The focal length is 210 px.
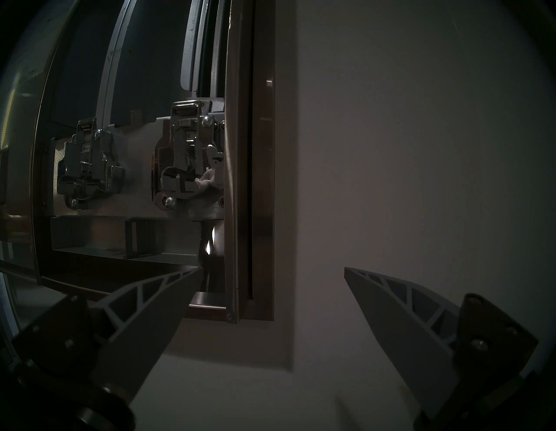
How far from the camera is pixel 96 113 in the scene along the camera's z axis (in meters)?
0.212

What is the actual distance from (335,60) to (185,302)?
0.269m

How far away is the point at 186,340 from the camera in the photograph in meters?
0.249

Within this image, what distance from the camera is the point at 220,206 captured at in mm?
195

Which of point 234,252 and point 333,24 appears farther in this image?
point 333,24

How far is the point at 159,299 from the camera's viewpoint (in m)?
0.074

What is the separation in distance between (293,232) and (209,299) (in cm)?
10.7

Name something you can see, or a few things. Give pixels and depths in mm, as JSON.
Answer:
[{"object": "bare wall", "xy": [422, 150], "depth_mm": 214}]

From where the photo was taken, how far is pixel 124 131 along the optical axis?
0.658 feet

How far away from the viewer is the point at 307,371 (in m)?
0.239

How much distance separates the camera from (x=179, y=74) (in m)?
0.214

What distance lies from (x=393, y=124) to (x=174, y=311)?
257 mm

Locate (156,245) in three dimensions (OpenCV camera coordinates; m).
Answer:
(-0.131, 0.036, 0.227)

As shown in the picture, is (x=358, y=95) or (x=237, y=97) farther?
(x=358, y=95)

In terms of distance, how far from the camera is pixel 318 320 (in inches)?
9.22

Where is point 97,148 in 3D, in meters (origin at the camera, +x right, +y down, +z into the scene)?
(-0.184, -0.068, 0.192)

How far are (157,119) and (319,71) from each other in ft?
0.586
